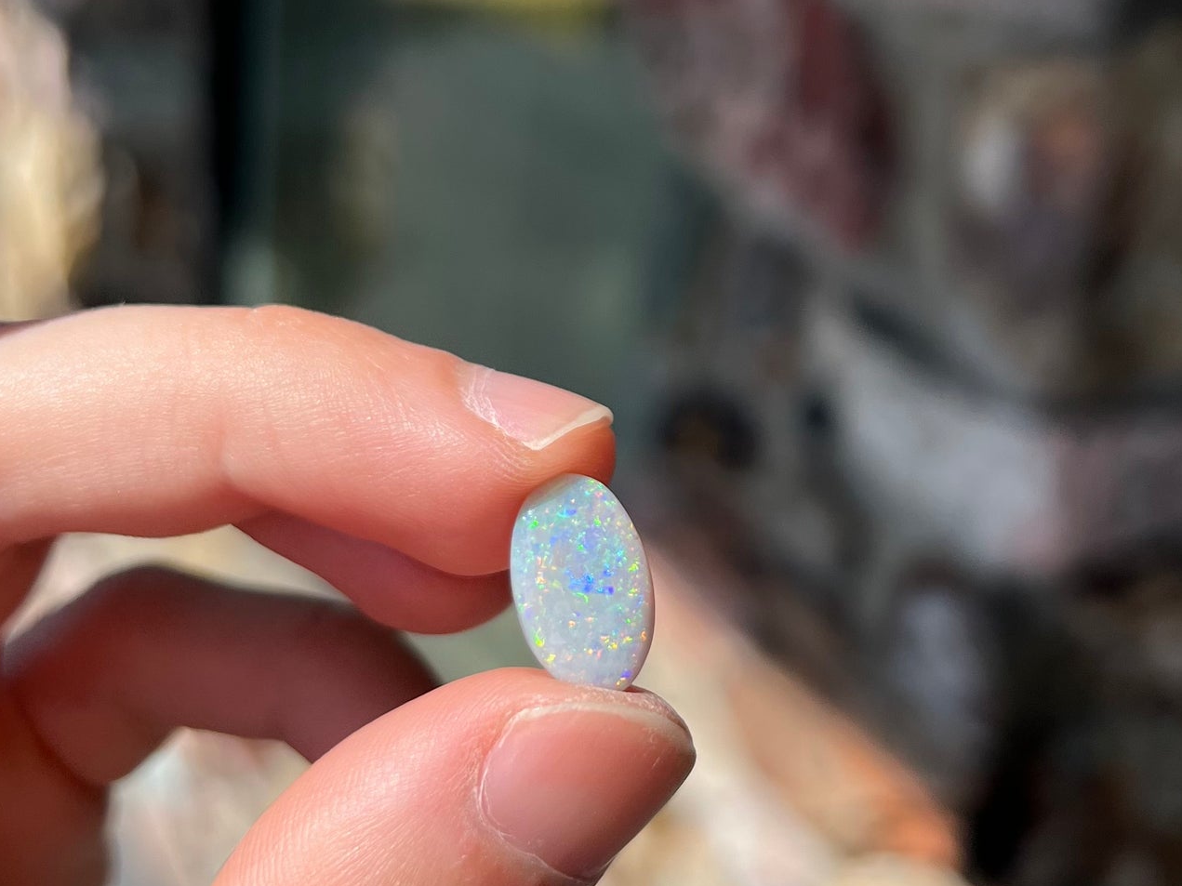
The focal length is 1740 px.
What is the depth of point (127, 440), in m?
0.114
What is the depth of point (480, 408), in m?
0.113
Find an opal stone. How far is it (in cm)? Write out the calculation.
Pixel: (582, 583)
Endpoints: (560, 479), (609, 688)
Span in the image = sqrt((609 - 560)**2 + (688 - 479)**2) = 215 px
Physical span ~ 1.4 cm
Depth = focal length * physical span / span in the image = 1740 * 1.4 / 215 = 11.3 cm
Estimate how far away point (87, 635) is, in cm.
12.9
